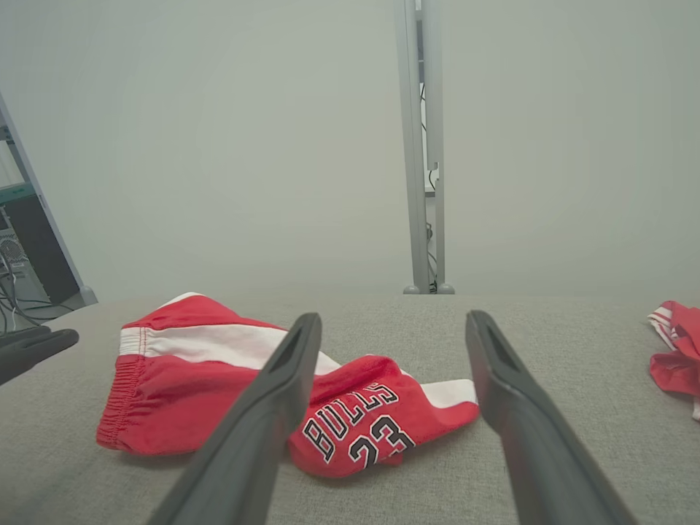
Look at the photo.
[INFO] d(the point at [261, 43], the printed leg located at [359, 424]): 28.8 inches
[INFO] nearest pick (the printed leg located at [359, 424], the point at [44, 227]): the printed leg located at [359, 424]
[INFO] closer one (the point at [149, 224], the point at [261, 43]): the point at [261, 43]
